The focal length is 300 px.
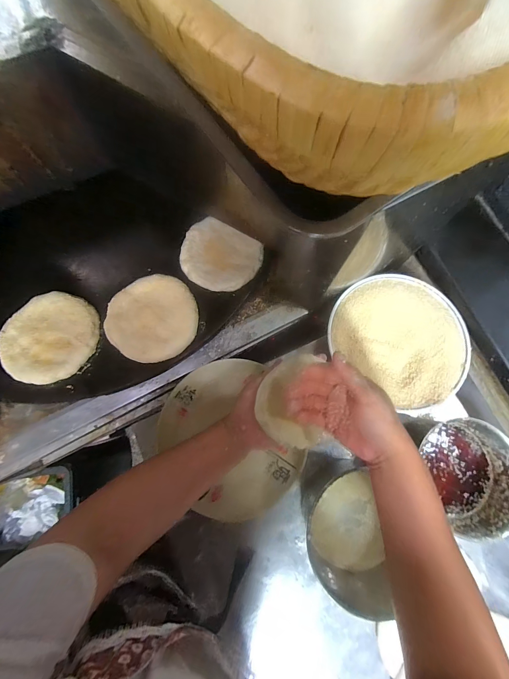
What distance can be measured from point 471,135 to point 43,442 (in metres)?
0.637

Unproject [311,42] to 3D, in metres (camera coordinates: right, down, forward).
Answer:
(0.039, -0.205, 0.196)

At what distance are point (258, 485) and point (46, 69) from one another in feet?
2.048

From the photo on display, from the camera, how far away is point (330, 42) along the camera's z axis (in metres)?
0.194

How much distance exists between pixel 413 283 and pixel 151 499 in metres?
0.511

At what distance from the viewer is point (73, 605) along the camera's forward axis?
24.7cm

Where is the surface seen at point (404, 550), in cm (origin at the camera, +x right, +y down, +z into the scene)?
(14.8, 20.7, 30.0)

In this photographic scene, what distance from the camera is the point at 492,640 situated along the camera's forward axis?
0.266m

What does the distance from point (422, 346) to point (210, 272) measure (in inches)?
15.02

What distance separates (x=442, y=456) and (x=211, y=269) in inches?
19.15

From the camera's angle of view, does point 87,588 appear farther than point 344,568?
No

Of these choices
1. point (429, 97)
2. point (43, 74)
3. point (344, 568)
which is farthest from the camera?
point (344, 568)

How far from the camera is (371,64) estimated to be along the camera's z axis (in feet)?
0.616

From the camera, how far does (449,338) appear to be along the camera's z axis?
0.487 m

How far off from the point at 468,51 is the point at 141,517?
42.0cm

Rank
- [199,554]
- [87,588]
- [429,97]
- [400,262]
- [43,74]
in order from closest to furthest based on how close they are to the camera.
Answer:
[429,97] → [87,588] → [43,74] → [199,554] → [400,262]

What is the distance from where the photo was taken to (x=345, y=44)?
0.193 m

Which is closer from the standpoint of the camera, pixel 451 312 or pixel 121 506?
pixel 121 506

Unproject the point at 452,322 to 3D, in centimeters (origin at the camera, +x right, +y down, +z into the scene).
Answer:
(32.7, -2.9, 48.7)

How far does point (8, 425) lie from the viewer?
0.526 m

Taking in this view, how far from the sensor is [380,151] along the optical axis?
0.338 ft

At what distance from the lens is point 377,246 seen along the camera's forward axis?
57.0 cm

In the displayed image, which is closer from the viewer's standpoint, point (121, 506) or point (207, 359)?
point (121, 506)
